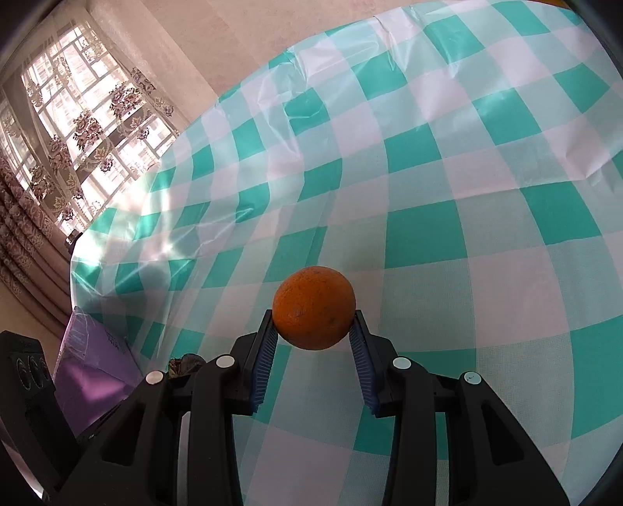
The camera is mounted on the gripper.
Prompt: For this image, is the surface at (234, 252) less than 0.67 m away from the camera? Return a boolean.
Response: true

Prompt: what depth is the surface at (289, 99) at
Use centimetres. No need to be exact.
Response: The camera is 28 cm from the surface at (289, 99).

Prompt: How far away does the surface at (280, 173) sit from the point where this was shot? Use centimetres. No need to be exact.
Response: 32 cm, roughly.

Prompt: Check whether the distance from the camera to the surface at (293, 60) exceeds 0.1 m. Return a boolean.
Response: true

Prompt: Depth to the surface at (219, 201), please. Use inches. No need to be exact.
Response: Around 14 in.

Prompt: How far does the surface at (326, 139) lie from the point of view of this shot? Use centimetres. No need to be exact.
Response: Roughly 28 cm from the viewpoint.

